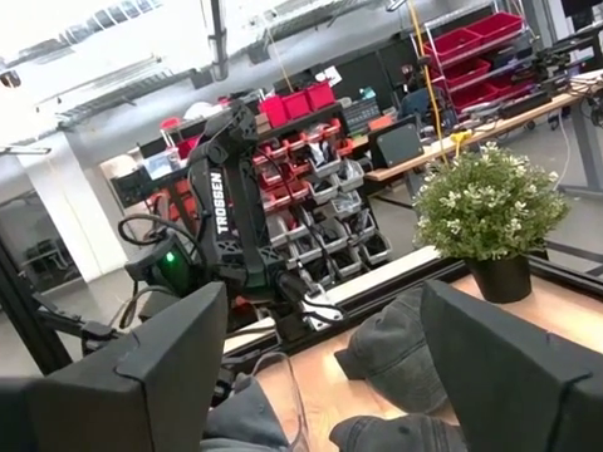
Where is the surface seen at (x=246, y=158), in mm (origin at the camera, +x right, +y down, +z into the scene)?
(-90, -109, 657)

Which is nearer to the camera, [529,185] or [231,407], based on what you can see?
[231,407]

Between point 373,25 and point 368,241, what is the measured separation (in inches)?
132.16

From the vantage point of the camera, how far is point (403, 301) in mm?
549

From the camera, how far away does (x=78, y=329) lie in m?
0.60

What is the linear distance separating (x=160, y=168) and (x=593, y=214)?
2823 millimetres

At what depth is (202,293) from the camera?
0.10 metres

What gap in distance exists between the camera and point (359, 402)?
501 millimetres

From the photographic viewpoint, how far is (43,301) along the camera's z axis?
23.42 inches

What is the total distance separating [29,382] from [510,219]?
0.54 metres

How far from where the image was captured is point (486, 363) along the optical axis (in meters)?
0.08

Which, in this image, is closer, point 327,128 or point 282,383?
point 282,383

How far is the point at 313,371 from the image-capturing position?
0.60 metres

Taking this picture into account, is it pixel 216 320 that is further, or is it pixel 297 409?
pixel 297 409

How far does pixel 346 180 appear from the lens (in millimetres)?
2287

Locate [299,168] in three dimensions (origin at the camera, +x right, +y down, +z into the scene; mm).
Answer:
(-14, -322, 2294)

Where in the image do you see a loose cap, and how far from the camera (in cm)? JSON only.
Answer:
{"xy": [406, 345], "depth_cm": 49.5}

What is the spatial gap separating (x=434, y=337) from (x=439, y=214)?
478mm
